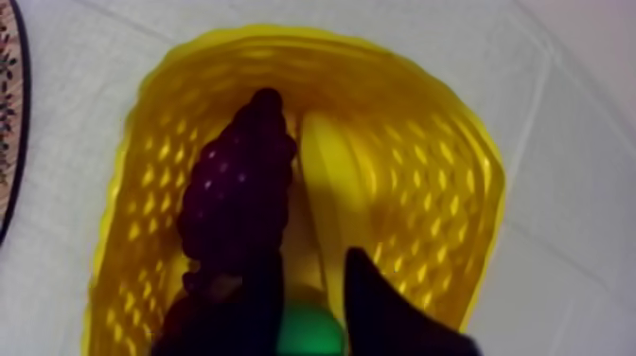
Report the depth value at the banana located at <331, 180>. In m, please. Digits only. 0.236
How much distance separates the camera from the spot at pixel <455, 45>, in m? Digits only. 0.271
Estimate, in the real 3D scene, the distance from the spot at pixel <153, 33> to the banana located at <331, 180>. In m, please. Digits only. 0.158
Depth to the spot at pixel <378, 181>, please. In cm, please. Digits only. 24.4
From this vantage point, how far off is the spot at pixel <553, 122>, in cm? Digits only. 30.1
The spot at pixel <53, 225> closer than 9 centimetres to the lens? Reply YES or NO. NO
